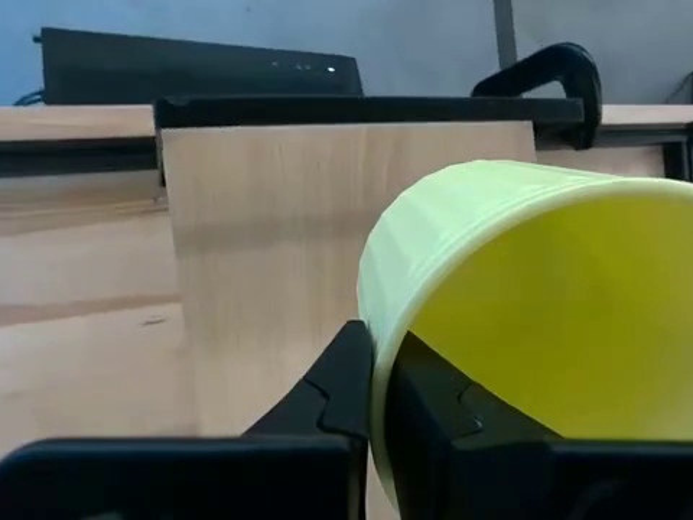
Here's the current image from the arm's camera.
Measured from the camera, point <31, 215> is 12 inches away.
Measured from the camera, point <35, 422> is 12 inches away.
Measured from the camera, point <227, 285> is 8 inches away.
Measured from the camera, point <543, 116> is 9 inches away.
Measured from the camera, point <208, 390> is 8 inches away.
Measured from the camera, point <64, 189> is 12 inches away.
